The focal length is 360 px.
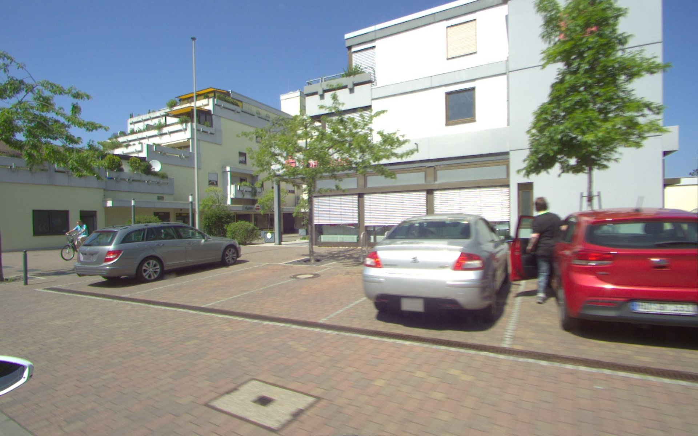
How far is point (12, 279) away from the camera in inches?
408

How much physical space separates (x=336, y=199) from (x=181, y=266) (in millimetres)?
8060

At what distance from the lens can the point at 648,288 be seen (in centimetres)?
371

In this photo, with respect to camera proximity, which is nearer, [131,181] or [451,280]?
[451,280]

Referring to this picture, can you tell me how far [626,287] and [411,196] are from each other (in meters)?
11.2

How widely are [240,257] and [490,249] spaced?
9.50 metres

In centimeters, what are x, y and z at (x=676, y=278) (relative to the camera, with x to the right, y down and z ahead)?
(334, 53, 364)

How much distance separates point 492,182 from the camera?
13233mm

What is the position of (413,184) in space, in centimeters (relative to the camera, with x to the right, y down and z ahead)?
(268, -164, 1491)

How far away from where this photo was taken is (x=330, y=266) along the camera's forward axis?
35.0 feet

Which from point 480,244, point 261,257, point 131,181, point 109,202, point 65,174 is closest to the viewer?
point 480,244

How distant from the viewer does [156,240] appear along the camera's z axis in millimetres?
9426

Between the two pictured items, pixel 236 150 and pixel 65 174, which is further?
pixel 236 150

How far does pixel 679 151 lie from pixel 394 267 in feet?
49.2

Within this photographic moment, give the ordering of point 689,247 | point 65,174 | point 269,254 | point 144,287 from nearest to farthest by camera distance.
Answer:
point 689,247 < point 144,287 < point 269,254 < point 65,174

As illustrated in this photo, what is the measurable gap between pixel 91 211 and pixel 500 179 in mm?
26059

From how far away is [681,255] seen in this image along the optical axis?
362 cm

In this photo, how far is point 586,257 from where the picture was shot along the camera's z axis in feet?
13.7

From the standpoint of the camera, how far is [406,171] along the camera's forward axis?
15.0m

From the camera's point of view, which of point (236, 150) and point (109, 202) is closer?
point (109, 202)

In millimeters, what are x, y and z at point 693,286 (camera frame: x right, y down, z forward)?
(3462, 602, 3588)

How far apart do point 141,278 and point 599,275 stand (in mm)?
9433

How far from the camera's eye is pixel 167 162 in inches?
1252
